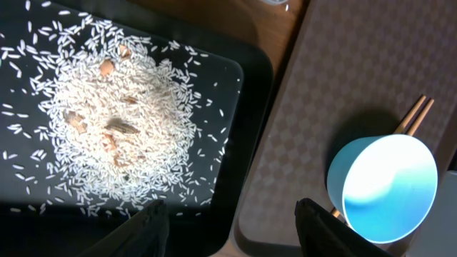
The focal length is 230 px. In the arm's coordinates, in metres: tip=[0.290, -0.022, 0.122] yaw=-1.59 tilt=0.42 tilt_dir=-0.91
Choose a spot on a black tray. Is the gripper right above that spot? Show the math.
Black tray: pixel (68, 231)
Spot straight below the gripper: (183, 139)
Offset right in the image ≈ -0.097 m
Offset up in the image ≈ -0.071 m
Image right, in the arm's axes = (cos(yaw), sin(yaw)) = (cos(-1.59), sin(-1.59)) = (-0.019, -1.000)
Image up, in the arm's axes = (-sin(yaw), cos(yaw)) = (1.000, -0.019)
Move = offset right * image right + offset up * image up = -0.097 * (-0.019, -1.000) + (-0.071) * (1.000, -0.019) = (-0.069, 0.098) m
Goal = tip + move = (0.290, -0.022) + (-0.069, 0.098) = (0.221, 0.076) m
Distance to move = sqrt((-0.069)^2 + 0.098^2) = 0.120 m
Lined up (within 0.02 m)? 0.120 >= 0.02, so no
